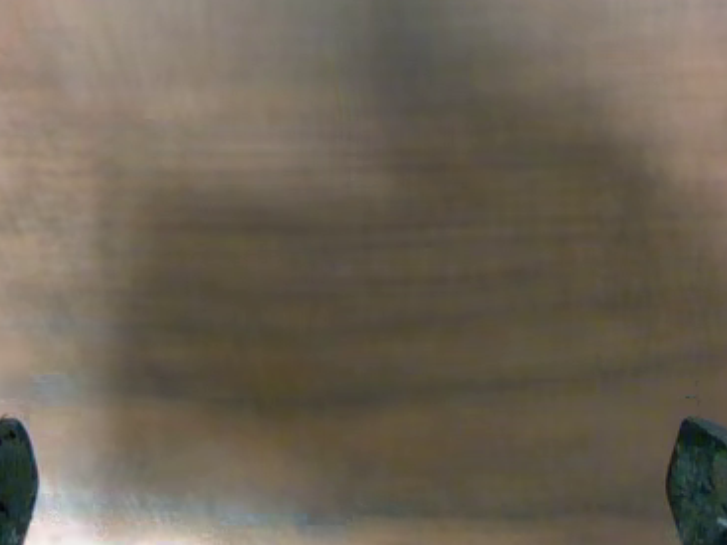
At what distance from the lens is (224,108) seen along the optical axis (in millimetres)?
165

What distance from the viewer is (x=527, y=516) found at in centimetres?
15.8

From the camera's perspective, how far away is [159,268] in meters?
0.155

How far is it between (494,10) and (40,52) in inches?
4.90

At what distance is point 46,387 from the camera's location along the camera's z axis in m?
0.146

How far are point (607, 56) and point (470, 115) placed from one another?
0.154ft

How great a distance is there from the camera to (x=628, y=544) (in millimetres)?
161

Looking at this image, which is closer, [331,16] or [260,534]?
[260,534]

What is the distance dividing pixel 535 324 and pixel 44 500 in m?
0.124

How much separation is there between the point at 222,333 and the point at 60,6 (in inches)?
3.83

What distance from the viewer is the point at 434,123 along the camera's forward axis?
17.3cm

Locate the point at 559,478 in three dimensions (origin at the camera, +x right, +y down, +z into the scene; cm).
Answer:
(4.8, 5.0, 16.1)

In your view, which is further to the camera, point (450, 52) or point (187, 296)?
point (450, 52)

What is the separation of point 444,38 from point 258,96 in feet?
0.181

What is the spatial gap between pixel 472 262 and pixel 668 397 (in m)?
0.061

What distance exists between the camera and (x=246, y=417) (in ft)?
0.499

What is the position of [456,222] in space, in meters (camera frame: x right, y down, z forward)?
(0.024, -0.013, 0.169)

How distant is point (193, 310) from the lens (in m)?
0.155

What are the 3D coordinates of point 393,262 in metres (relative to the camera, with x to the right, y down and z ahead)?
(0.007, -0.003, 0.164)

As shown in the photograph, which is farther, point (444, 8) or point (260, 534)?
point (444, 8)

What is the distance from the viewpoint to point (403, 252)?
16.5 centimetres
